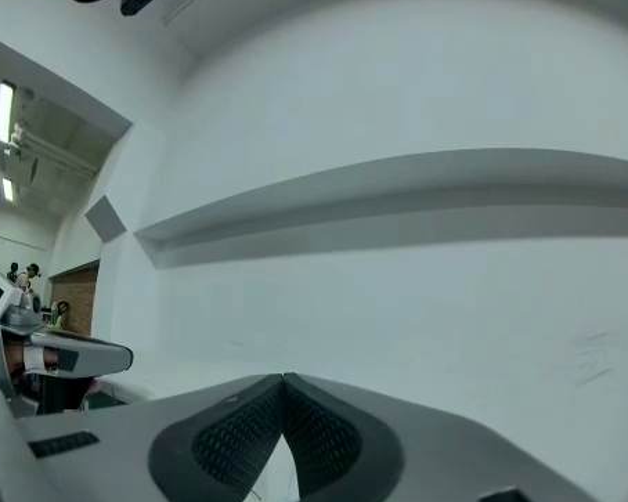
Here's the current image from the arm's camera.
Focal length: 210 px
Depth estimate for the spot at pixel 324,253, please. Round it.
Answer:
~59 cm
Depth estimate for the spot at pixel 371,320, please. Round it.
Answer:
~50 cm
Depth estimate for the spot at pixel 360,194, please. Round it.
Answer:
~58 cm
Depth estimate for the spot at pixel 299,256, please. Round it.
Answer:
~62 cm
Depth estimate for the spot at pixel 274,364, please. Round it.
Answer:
~54 cm
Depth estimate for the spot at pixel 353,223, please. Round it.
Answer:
~59 cm
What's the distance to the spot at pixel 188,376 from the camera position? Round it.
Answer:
~61 cm
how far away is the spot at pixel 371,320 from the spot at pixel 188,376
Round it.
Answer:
~69 cm
